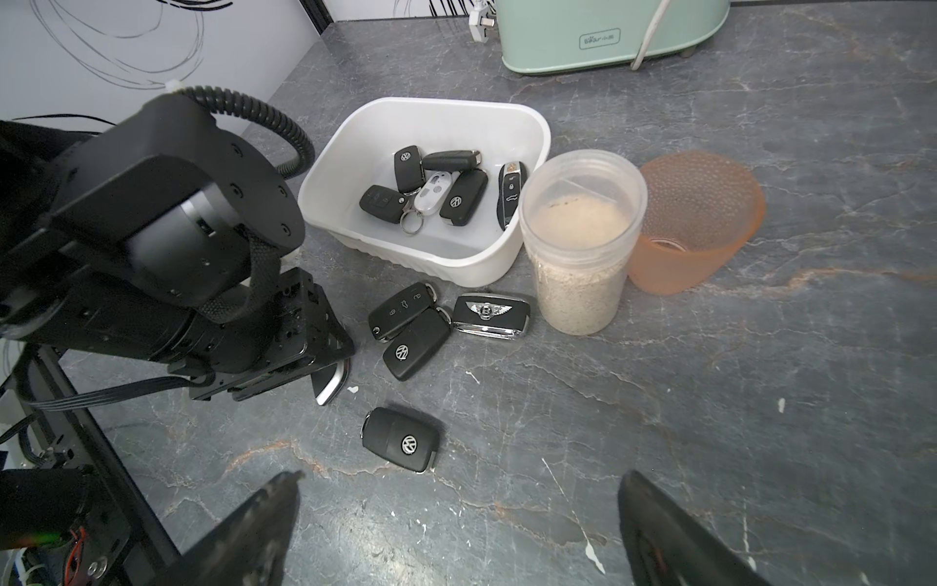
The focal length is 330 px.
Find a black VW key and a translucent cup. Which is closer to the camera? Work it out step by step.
Black VW key: at (415, 346), depth ≈ 29.0 cm
Translucent cup: at (583, 196), depth ≈ 17.5 cm
Depths: 17.5 < 29.0
Closer to the camera: translucent cup
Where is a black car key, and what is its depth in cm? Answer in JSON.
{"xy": [398, 438], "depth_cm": 26.0}
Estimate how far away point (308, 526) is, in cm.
27.1
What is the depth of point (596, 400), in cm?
24.3
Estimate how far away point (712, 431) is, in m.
0.215
